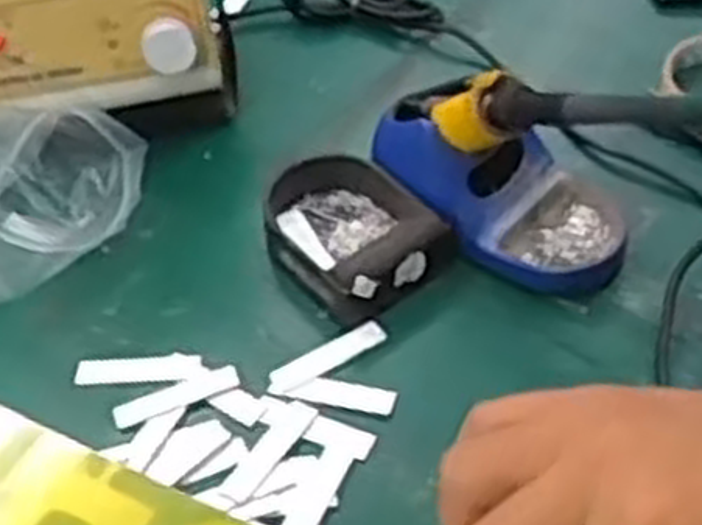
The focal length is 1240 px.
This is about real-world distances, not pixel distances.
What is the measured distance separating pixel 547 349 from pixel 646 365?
5.1cm

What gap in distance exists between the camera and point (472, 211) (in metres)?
0.666

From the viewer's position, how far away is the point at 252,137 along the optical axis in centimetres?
75.3

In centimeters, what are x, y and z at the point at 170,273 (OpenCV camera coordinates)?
(-9.9, 0.6, 68.9)

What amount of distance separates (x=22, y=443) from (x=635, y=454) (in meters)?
0.226

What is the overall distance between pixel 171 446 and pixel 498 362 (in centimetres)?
16.9

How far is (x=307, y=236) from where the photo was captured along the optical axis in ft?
2.244

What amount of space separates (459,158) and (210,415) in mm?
190

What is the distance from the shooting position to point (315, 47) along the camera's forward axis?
811 millimetres

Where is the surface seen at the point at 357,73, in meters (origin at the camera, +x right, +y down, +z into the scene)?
(0.004, -0.119, 0.794)

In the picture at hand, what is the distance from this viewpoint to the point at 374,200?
2.318 ft

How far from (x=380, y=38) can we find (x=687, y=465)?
0.516 metres

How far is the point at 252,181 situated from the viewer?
2.397ft

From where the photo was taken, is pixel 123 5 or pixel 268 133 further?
pixel 268 133

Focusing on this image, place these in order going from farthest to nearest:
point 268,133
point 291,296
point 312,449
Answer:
point 268,133
point 291,296
point 312,449

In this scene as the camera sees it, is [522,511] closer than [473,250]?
Yes

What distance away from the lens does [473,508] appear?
1.186ft

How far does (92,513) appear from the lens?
1.419 ft

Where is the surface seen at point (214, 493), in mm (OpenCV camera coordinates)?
(-65, 110, 591)

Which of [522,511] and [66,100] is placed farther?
[66,100]

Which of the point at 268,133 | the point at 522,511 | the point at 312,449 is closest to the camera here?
the point at 522,511

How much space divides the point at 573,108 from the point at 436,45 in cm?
21.2

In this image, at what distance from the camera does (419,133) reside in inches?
26.89
